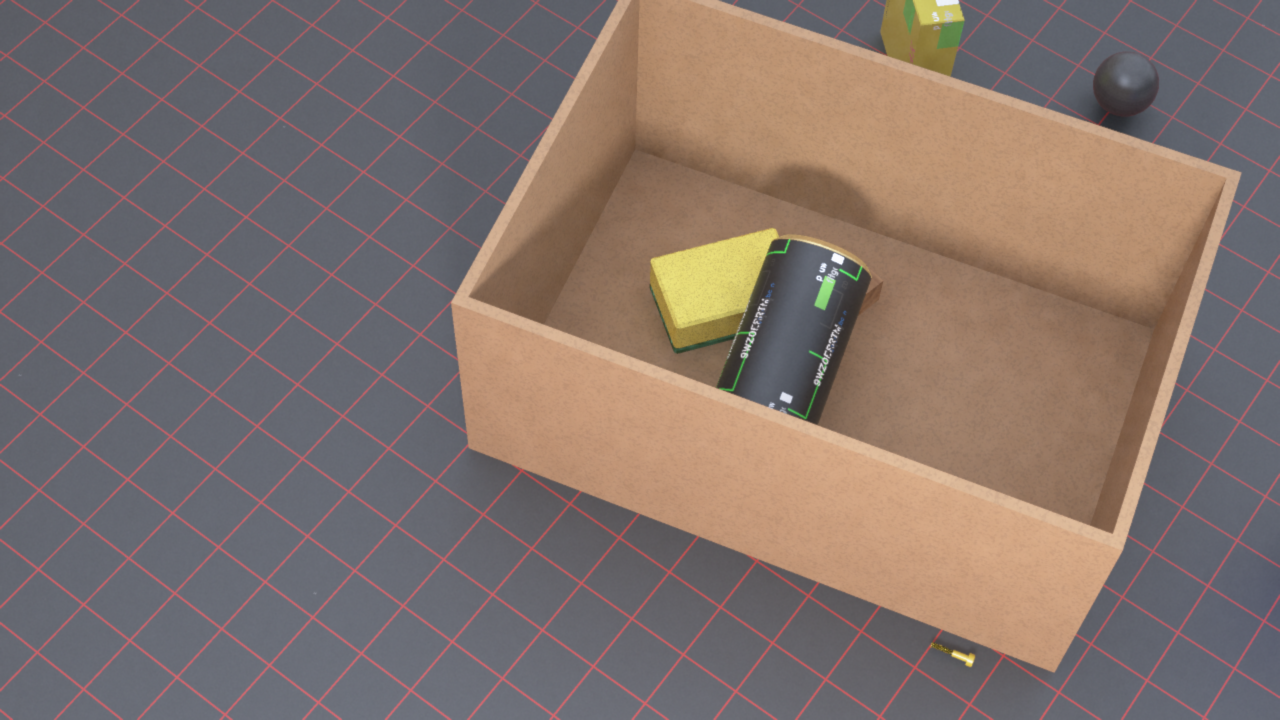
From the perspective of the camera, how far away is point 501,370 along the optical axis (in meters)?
1.094

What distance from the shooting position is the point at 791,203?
129.4 centimetres

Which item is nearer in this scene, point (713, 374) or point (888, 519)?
point (888, 519)

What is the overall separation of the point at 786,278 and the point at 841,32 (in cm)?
29.2

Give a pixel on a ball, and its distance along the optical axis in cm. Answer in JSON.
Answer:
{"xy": [1126, 83], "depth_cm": 130.6}

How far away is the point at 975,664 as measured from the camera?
1.131m

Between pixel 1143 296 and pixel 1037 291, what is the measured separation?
0.231 feet

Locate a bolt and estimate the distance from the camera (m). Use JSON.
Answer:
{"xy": [955, 654], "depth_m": 1.128}

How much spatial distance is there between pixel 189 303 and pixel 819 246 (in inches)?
16.25

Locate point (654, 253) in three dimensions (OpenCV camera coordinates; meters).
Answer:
(0.010, -0.071, 1.271)

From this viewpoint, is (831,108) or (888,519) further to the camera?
(831,108)

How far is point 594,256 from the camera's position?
126.9cm

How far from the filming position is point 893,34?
133.9 centimetres

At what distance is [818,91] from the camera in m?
1.187

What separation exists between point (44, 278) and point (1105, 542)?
700 millimetres

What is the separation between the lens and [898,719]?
111.3 cm

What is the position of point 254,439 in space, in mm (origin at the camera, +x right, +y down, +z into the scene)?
(-241, 50, 1198)

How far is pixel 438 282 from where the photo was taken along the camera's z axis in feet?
4.134
